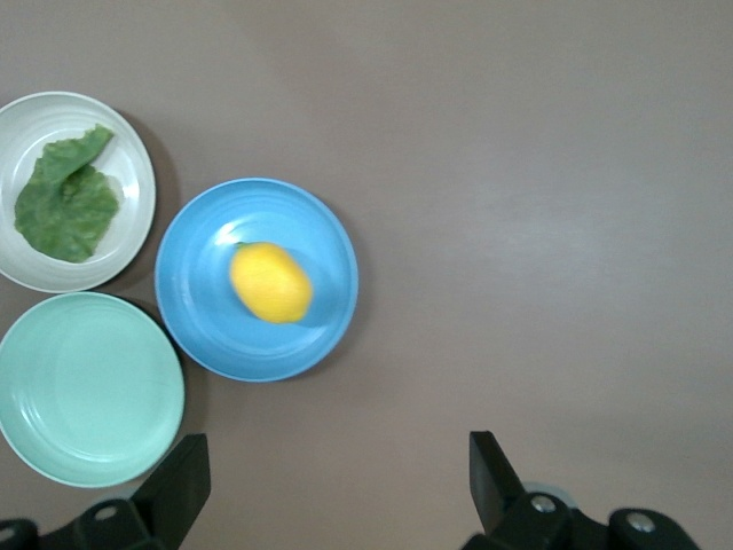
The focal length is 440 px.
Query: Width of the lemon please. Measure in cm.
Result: 5.8 cm
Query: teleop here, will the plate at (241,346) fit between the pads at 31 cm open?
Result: yes
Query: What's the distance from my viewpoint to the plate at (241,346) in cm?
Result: 43.8 cm
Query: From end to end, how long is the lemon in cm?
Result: 8.5 cm
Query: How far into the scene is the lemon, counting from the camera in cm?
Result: 38.3 cm
